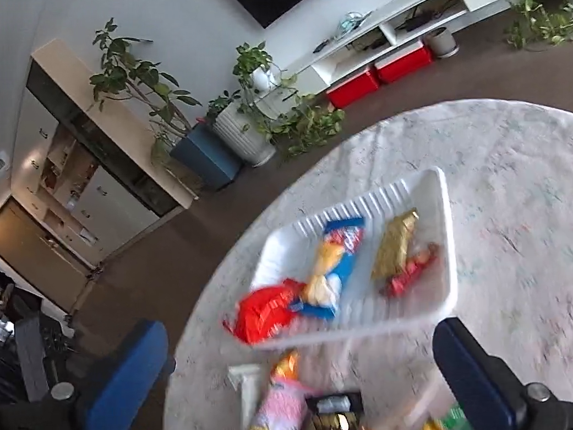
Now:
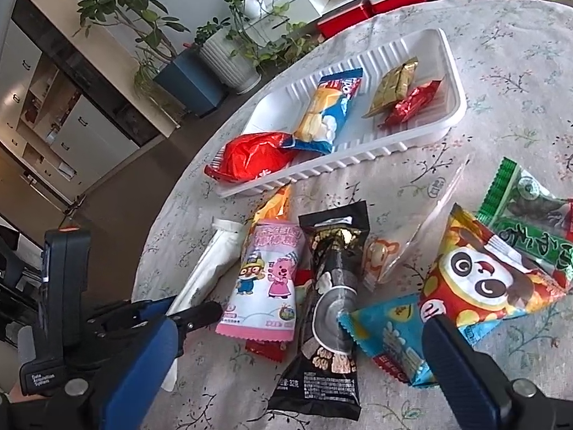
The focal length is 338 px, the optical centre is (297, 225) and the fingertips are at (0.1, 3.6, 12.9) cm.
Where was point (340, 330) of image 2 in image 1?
out of view
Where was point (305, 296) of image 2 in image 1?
out of view
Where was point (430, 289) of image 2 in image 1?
out of view
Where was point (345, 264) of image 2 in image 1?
out of view
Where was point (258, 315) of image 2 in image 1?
out of view
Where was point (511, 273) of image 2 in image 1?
out of view
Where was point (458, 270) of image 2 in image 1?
out of view
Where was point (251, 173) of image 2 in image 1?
[263, 334]
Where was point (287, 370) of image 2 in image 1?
out of view
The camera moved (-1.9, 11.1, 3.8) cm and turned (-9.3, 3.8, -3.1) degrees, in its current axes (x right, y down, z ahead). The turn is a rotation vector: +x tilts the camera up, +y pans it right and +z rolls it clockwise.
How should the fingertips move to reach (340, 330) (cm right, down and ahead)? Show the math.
Same point in image 1: out of view, so can't triangulate
Depth ~ 17.9 cm
Right of the camera ~ 2.4 cm
Down from the camera ~ 5.7 cm
Offset = (right, down, depth) - fingertips = (2.4, 5.7, 17.9) - (0.1, 3.6, 12.9) = (2.3, 2.1, 5.0) cm
Is that point where the fingertips would close? no
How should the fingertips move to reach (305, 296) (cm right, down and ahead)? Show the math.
Same point in image 1: out of view, so can't triangulate
Depth ~ 22.5 cm
Right of the camera = (x - centre x) * depth / focal length = (305 - 297) * 22.5 / 338 = 0.5 cm
Down from the camera = (y - centre y) * depth / focal length = (296 - 225) * 22.5 / 338 = 4.7 cm
Offset = (right, down, depth) - fingertips = (0.5, 4.7, 22.5) - (0.1, 3.6, 12.9) = (0.4, 1.1, 9.6) cm
Is that point where the fingertips would close? no
